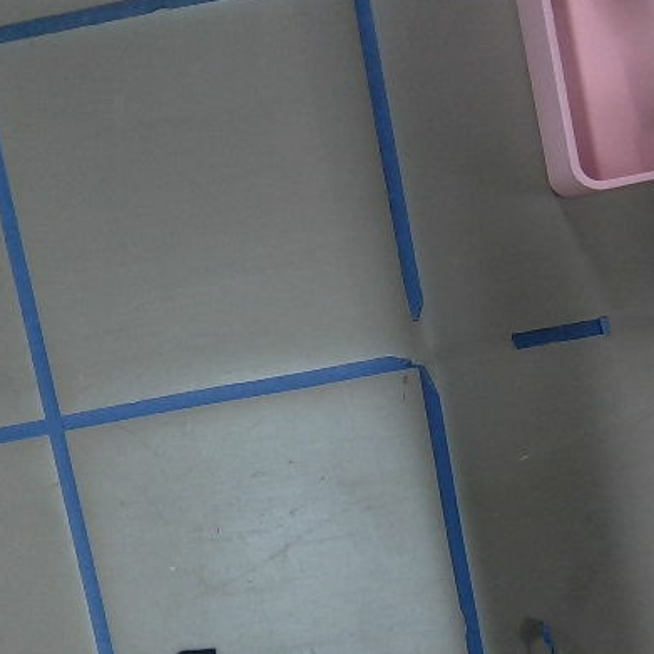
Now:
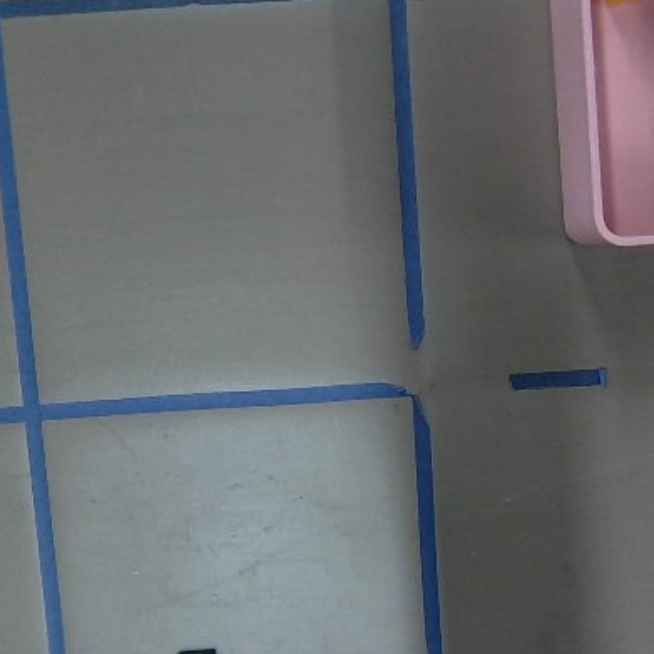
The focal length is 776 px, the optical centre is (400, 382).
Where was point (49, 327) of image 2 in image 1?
[60, 339]
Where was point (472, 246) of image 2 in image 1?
[460, 212]
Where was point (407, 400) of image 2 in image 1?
[414, 371]
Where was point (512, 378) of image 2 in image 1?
[514, 338]
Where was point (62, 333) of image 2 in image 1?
[74, 344]
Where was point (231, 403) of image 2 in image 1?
[243, 394]
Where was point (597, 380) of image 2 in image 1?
[600, 329]
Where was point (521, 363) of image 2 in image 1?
[521, 322]
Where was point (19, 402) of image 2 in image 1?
[41, 415]
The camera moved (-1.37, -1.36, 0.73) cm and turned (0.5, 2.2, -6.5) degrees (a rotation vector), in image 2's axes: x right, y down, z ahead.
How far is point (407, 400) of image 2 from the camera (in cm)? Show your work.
Same point in image 1: (414, 371)
Lens distortion: small
Corrected for the turn = (414, 371) rotated by (-0.5, -2.2, 6.5) degrees = (385, 378)
Shift in x = 385 − 407 = -22 px
Pixels from centre = 385 − 400 = -15 px
Depth = (focal length × move right − pixels from centre × move ahead) / shift = (776 × (-1.37) − (-15) × 0.73) / (-22) = (-1063.12 − (-10.95)) / (-22) = -1052.17 / (-22) = 47.8 cm
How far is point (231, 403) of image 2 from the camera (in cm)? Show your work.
Same point in image 1: (243, 394)
Lens distortion: small
Corrected for the turn = (243, 394) rotated by (-0.5, -2.2, 6.5) degrees = (211, 381)
Shift in y = 381 − 403 = -22 px
Pixels from centre = 381 − 382 = -1 px
Depth = (focal length × move down − pixels from centre × move ahead) / shift = (776 × (-1.36) − (-1) × 0.73) / (-22) = (-1055.36 − (-0.73)) / (-22) = -1054.63 / (-22) = 47.9 cm
